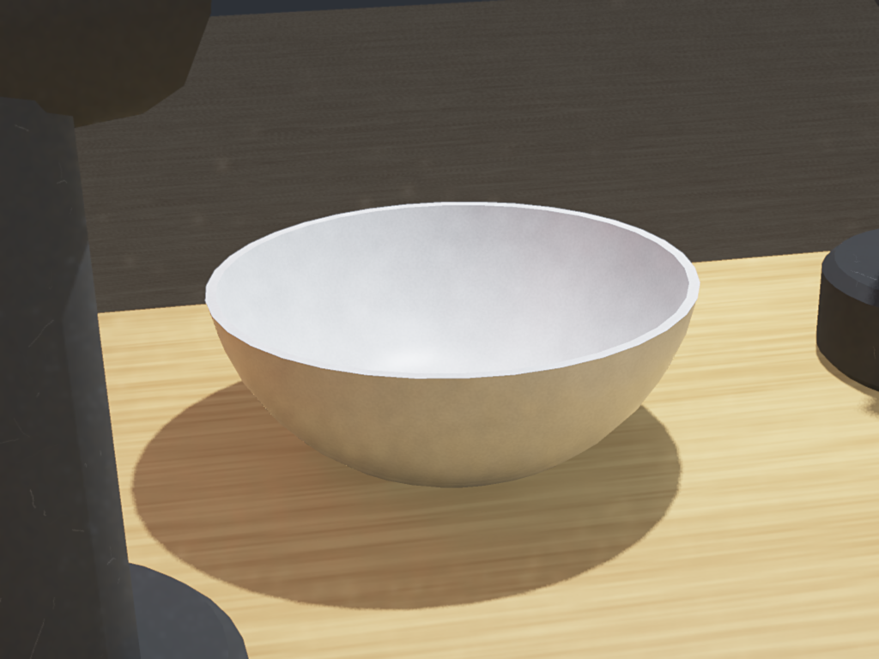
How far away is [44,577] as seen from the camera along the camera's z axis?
25.1 centimetres

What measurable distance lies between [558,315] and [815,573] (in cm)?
14.1

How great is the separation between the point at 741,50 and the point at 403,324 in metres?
3.53

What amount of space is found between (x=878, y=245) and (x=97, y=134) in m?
2.87

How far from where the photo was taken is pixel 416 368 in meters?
0.49

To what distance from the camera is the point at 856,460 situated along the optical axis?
43.4 cm

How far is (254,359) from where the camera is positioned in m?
0.39

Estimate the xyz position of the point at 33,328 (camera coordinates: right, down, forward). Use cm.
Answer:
(-6.7, 0.0, 23.8)

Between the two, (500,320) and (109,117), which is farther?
(500,320)

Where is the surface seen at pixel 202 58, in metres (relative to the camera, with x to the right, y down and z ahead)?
(-0.645, -0.736, 3.912)

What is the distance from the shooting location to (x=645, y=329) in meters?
0.45

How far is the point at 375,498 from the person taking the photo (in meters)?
0.42

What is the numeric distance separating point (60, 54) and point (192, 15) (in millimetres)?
23

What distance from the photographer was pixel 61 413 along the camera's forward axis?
0.809 feet

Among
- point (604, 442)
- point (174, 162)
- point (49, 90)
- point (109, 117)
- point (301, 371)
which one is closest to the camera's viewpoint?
point (49, 90)

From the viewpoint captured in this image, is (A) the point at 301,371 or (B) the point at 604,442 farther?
(B) the point at 604,442

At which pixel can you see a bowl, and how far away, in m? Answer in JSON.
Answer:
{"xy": [453, 321], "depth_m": 0.496}

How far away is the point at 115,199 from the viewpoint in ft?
8.99
